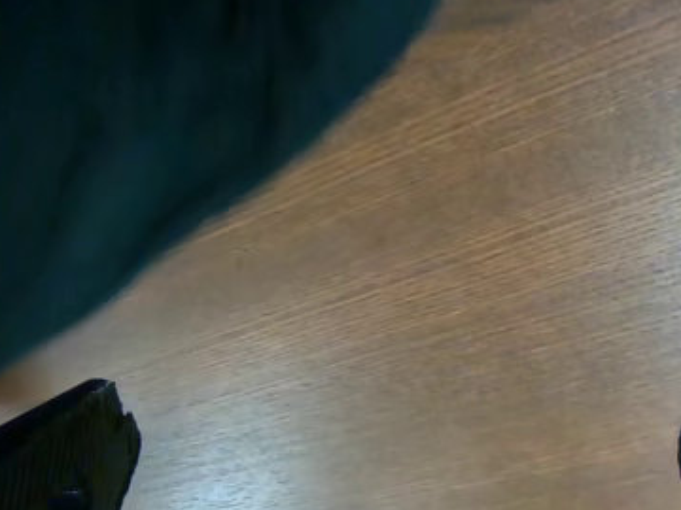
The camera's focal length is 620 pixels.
Operator: Tell me if pixel (8, 274) is nearer to the camera than 220 millimetres.
Robot: No
Operator: I need to know: is pixel (335, 127) nearer the camera than pixel (252, 465) is?
Robot: Yes
Operator: whether pixel (280, 429) is farther from the viewer than pixel (659, 250)
Robot: Yes
Operator: how far away is pixel (337, 444) from the camera in this shot
Reply in plain English.
Robot: Around 291 millimetres.
Operator: depth from camera for pixel (439, 484)
Reply in plain English.
Robot: The camera is 285 millimetres from pixel (439, 484).
